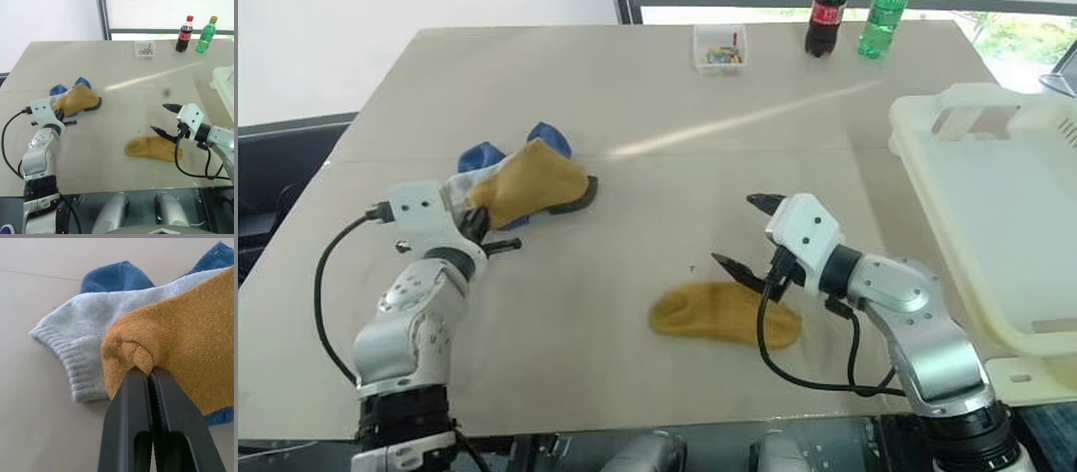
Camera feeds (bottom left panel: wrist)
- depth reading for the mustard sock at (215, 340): 0.098 m
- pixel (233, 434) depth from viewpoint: 0.103 m
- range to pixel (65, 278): 0.224 m
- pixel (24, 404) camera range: 0.123 m
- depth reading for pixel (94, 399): 0.120 m
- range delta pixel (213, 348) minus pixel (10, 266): -0.145 m
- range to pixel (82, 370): 0.124 m
